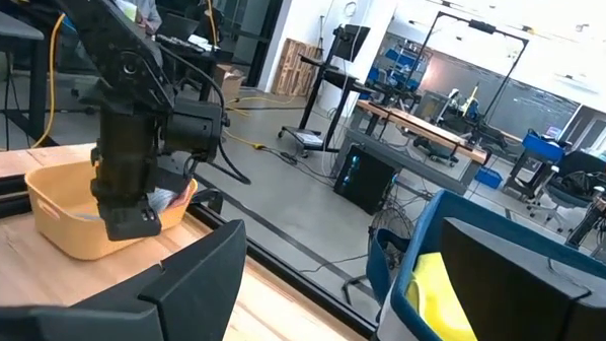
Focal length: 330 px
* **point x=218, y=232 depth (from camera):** 3.7 inches
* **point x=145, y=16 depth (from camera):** 109.5 inches
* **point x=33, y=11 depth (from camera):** 89.3 inches
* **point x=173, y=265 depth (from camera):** 2.9 inches
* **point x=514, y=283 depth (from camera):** 2.7 inches
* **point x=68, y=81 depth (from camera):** 122.4 inches
